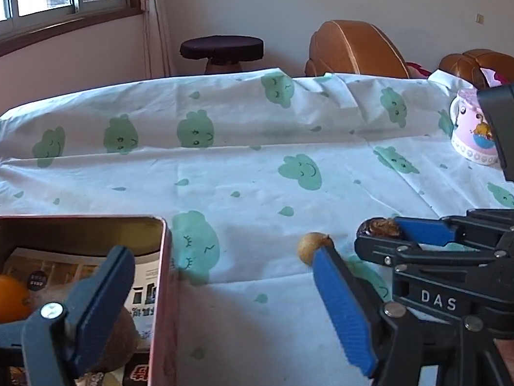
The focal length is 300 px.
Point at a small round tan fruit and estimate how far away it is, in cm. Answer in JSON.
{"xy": [305, 253], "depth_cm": 19.8}
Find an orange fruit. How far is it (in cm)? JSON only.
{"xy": [2, 298], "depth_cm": 14.2}
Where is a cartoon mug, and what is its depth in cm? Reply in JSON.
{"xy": [473, 139], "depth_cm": 30.5}
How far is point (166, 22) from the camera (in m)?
2.122
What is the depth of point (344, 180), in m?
0.287
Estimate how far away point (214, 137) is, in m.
0.350
